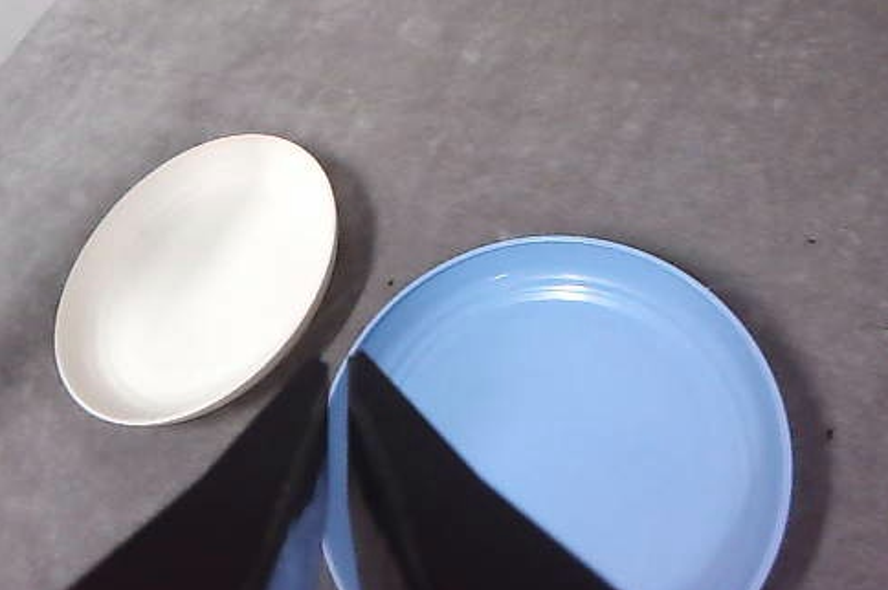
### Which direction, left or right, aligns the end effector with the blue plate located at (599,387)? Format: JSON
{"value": "right"}

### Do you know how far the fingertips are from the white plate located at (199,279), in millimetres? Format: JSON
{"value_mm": 407}

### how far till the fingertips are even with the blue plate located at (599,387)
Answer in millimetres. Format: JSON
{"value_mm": 207}

